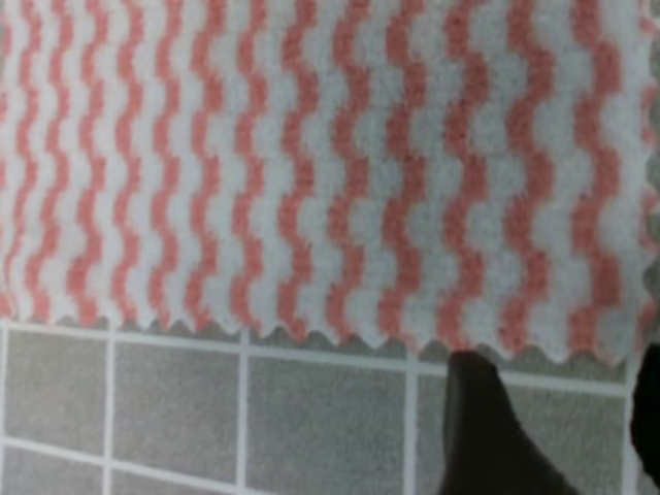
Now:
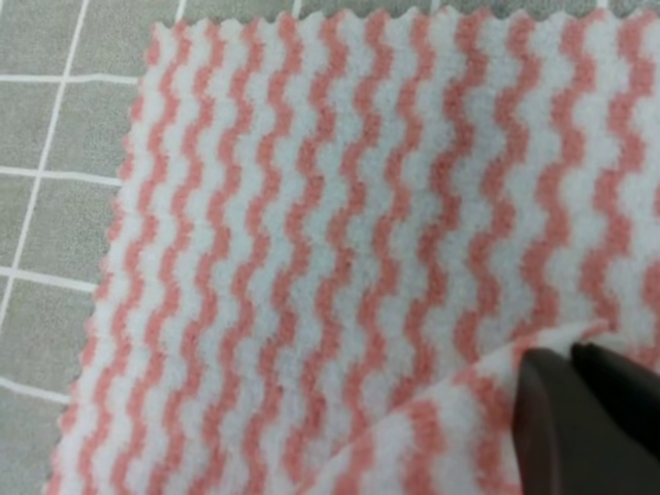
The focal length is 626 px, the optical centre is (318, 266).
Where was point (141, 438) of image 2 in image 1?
[64, 100]
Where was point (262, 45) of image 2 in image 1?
out of view
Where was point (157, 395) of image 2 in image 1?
[70, 55]
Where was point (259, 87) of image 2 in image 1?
out of view
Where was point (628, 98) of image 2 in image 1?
out of view
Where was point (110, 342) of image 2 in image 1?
[20, 24]
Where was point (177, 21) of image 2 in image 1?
out of view
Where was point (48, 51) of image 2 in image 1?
out of view
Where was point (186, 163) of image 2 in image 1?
out of view
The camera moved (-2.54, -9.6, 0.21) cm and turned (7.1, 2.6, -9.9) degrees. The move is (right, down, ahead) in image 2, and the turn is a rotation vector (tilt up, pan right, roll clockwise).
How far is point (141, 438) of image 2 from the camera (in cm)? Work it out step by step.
In image 1: (64, 100)
Lens distortion: small
Corrected for the turn = (64, 100) rotated by (-7.1, -2.6, 9.9) degrees = (64, 135)
Shift in y = 135 − 438 = -303 px
Pixels from centre = 135 − 266 = -131 px
Depth = (focal length × move down − pixels from centre × move ahead) ÷ shift = (626 × (-9.6) − (-131) × 0.21) ÷ (-303) = (-6009.6 − (-27.51)) ÷ (-303) = -5982.09 ÷ (-303) = 19.7 cm
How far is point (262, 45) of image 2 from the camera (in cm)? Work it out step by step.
In image 1: out of view, so can't triangulate
Estimated depth ≈ 21.1 cm
